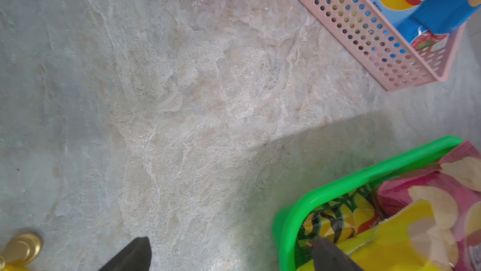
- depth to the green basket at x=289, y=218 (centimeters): 20.2
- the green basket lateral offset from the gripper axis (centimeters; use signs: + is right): 6.0
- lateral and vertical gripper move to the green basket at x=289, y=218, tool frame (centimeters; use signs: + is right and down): [6.0, 7.7]
